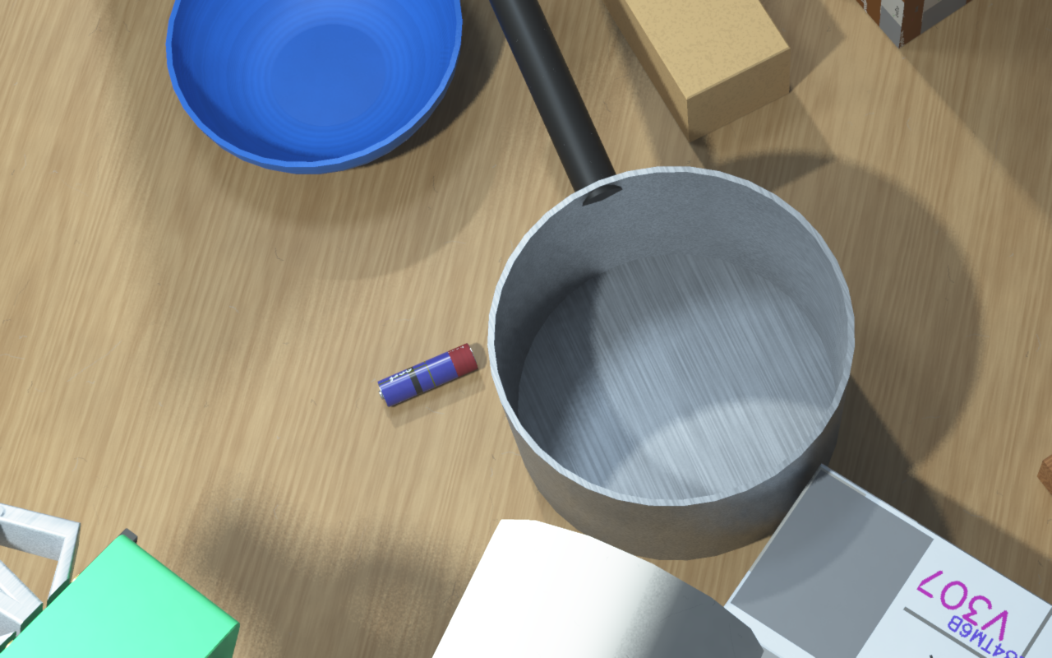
**The bowl located at [311, 76] is how far from the camera (inches)? Digits only.**
47.8

**Is it more than 30 in from the camera to the pot located at [663, 340]?**
Yes

**quick q: the battery located at [427, 375] under 60 in from the cam?**
Yes

**Guess how far point [222, 357] is from the lens. Answer in inches. Digits only.**
45.7

**Say the depth of point [939, 607]. Answer in inches. Digits only.**
40.0

